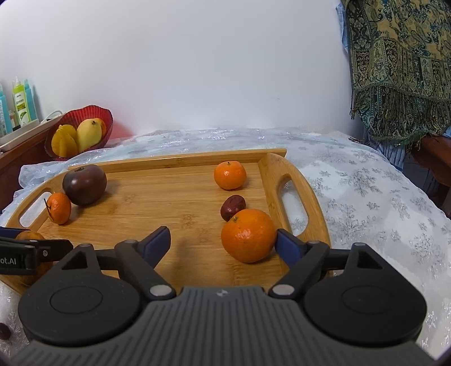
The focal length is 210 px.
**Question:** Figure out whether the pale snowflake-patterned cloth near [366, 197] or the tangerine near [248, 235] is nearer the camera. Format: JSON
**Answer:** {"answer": "tangerine"}

